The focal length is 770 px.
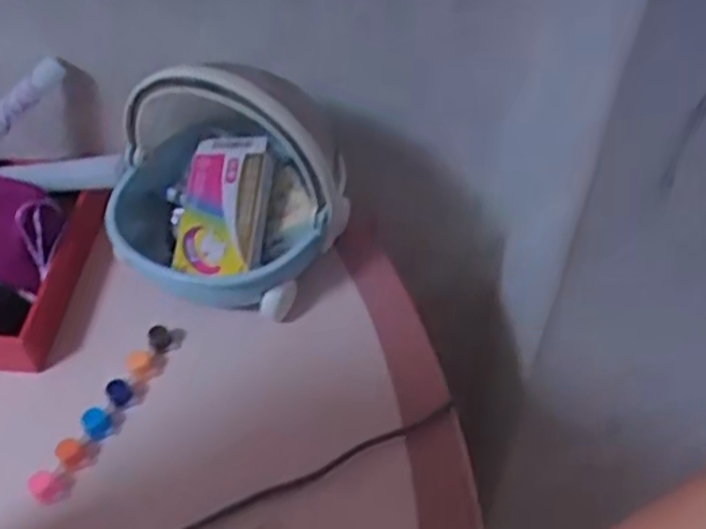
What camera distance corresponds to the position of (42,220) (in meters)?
0.652

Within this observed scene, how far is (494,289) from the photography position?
3.613ft

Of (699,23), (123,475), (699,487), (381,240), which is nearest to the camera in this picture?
(699,487)

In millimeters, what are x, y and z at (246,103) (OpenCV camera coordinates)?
(-79, -120, 572)

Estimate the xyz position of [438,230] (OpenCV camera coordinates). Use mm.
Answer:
(107, -43, 963)

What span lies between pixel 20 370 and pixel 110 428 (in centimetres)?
9.8

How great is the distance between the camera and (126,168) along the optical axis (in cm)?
66.7

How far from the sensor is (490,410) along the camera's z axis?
1.137 m

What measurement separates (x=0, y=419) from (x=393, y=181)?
47.6 centimetres

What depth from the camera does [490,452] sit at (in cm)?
117.4

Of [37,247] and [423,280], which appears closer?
[37,247]

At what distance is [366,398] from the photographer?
751mm

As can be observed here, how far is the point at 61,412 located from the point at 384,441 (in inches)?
10.65

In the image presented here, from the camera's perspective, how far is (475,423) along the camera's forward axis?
1147 millimetres

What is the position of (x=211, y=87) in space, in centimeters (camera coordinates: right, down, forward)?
(-10.6, -13.3, 57.6)

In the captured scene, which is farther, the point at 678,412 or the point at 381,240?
the point at 381,240

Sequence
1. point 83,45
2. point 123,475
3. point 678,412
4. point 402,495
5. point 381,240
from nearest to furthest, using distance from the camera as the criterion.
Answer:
point 402,495 < point 123,475 < point 678,412 < point 83,45 < point 381,240

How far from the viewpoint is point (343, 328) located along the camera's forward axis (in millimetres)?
704

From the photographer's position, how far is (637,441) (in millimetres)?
829

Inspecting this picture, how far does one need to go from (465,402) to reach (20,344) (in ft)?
2.268

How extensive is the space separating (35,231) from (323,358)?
27.7cm

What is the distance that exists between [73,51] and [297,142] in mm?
486

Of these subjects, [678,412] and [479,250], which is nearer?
[678,412]
